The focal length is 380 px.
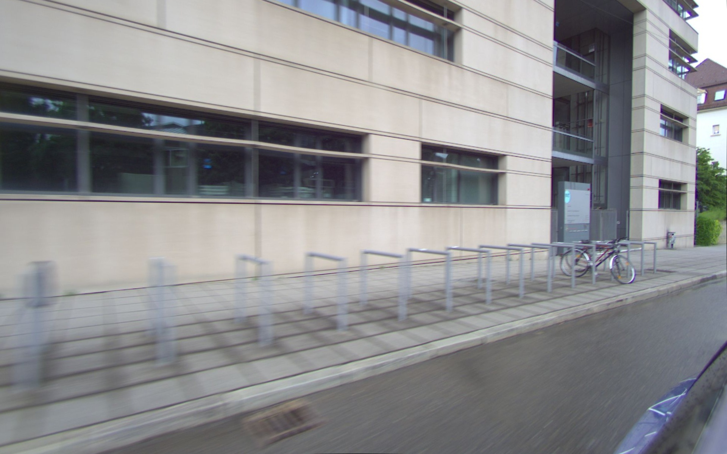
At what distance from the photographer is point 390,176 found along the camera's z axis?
33.1 ft

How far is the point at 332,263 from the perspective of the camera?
359 inches

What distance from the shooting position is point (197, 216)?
7343 mm

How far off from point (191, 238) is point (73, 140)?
2.58 meters

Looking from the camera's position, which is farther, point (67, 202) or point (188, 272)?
point (188, 272)

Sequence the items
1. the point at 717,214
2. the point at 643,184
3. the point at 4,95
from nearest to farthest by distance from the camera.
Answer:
the point at 4,95 < the point at 643,184 < the point at 717,214

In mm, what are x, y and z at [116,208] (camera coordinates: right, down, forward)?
(-4221, -234, 6557)

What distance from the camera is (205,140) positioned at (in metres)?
7.54

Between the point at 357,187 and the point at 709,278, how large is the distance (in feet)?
32.9

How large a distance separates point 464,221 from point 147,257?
8810mm

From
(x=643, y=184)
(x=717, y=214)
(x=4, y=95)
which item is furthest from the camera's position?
(x=717, y=214)

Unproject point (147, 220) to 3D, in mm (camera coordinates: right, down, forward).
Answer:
(-3852, -36, 6854)

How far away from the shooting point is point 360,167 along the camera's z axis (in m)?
10.1

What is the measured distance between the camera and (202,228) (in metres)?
7.40

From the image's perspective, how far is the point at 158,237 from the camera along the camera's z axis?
6.97 metres

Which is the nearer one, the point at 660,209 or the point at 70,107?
the point at 70,107

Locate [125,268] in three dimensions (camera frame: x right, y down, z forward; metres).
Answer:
(-4.14, 0.78, 6.66)

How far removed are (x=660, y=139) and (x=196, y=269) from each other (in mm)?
25146

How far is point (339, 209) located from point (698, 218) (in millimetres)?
28889

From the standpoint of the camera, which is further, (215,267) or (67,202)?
(215,267)

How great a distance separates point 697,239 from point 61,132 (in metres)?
34.3

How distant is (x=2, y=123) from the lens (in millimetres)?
6184

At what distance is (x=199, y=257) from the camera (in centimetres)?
738
